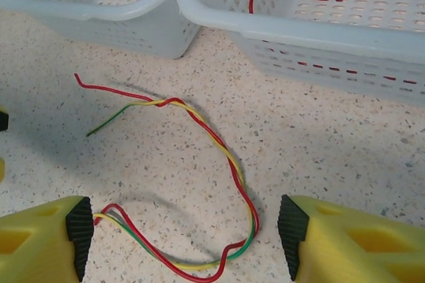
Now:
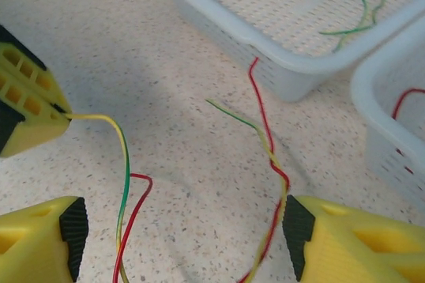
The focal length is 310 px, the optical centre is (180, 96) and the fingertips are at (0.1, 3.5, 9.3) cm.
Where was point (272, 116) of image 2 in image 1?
[170, 77]
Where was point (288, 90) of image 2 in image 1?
[164, 45]
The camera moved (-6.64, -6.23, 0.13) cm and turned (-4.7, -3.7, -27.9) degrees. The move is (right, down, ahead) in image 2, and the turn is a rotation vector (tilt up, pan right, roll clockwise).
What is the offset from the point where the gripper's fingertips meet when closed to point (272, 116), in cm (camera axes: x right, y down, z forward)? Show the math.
Match in image 1: (170, 77)
Lens distortion: small
Without the rotation = (170, 77) rotated by (4.7, 3.7, 27.9) degrees = (206, 55)
Disparity in x = 206 - 272 = -66 px
Pixels from centre = 206 - 180 = 26 px
Depth = (focal length · move right - pixels from centre · move ahead) / disparity = (310 · (-6.64) - 26 · 0.13) / (-66) = (-2058.4 - 3.38) / (-66) = -2061.78 / (-66) = 31.2 cm
Right of the camera = (x - centre x) · depth / focal length = (272 - 180) · 31.2 / 310 = 9.3 cm
Down from the camera = (y - centre y) · depth / focal length = (116 - 96) · 31.2 / 310 = 2.0 cm
Offset = (right, down, depth) - fingertips = (9.3, 2.0, 31.2) - (0.1, 3.5, 9.3) = (9.2, -1.5, 21.9) cm
Would closing now pinch that exact spot? no
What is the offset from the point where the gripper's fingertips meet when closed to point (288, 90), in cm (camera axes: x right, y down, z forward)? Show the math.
Match in image 1: (164, 45)
Lens distortion: small
Without the rotation = (164, 45) rotated by (4.7, 3.7, 27.9) degrees = (216, 23)
Disparity in x = 216 - 288 = -72 px
Pixels from centre = 216 - 180 = 36 px
Depth = (focal length · move right - pixels from centre · move ahead) / disparity = (310 · (-6.64) - 36 · 0.13) / (-72) = (-2058.4 - 4.68) / (-72) = -2063.08 / (-72) = 28.7 cm
Right of the camera = (x - centre x) · depth / focal length = (288 - 180) · 28.7 / 310 = 10.0 cm
Down from the camera = (y - centre y) · depth / focal length = (90 - 96) · 28.7 / 310 = -0.6 cm
Offset = (right, down, depth) - fingertips = (10.0, -0.6, 28.7) - (0.1, 3.5, 9.3) = (9.9, -4.1, 19.4) cm
Would closing now pinch that exact spot? no
